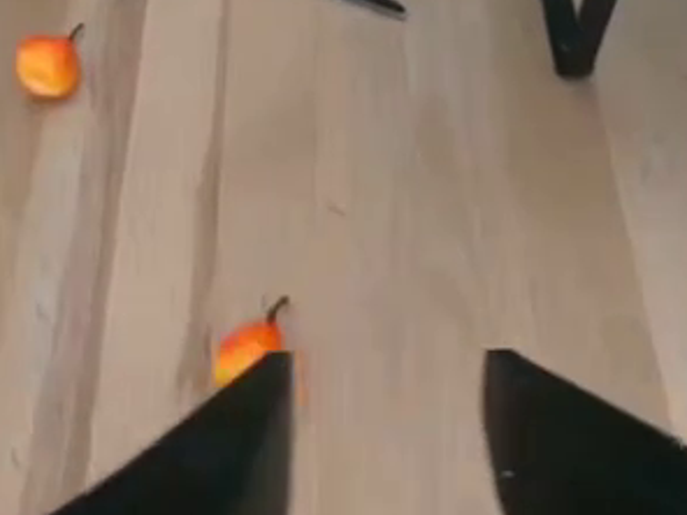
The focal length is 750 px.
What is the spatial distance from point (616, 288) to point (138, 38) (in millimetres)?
275

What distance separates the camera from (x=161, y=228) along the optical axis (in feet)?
1.14

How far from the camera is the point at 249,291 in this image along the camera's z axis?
333 mm

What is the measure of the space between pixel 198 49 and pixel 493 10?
0.523ft

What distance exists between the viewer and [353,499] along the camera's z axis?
29.3 cm

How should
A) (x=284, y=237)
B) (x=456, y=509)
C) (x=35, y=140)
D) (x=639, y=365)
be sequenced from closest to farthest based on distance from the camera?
(x=456, y=509)
(x=639, y=365)
(x=284, y=237)
(x=35, y=140)

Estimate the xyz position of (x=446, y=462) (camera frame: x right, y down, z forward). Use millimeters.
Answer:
(40, 81, 299)

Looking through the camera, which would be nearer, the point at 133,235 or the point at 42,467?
the point at 42,467

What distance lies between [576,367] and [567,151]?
0.355 ft

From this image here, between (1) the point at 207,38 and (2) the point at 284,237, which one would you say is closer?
(2) the point at 284,237

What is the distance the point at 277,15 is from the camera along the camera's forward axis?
407mm

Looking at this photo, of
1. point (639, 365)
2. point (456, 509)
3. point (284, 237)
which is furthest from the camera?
point (284, 237)

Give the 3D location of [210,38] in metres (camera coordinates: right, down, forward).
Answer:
(-0.072, -0.118, 0.401)

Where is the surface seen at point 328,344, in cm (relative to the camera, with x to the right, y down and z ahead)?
(-0.7, 3.7, 32.2)

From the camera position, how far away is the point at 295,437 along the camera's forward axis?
0.30 m

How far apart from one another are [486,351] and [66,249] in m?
0.20

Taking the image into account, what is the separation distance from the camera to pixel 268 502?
0.08 m

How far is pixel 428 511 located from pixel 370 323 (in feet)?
0.26

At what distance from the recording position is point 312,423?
30.7 cm

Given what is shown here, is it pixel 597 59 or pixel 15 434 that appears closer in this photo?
pixel 15 434

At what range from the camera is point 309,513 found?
291 millimetres

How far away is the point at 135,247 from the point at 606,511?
11.83 inches

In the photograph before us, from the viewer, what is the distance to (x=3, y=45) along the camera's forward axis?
402mm
